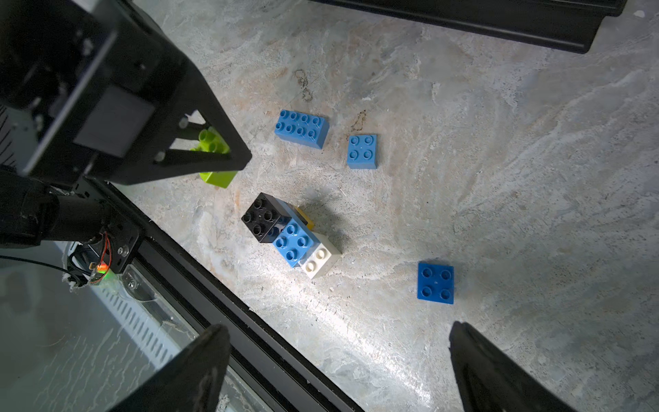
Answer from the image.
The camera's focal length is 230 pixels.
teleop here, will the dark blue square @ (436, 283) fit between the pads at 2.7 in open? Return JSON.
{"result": true}

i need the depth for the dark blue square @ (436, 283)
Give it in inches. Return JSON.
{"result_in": 8.6}

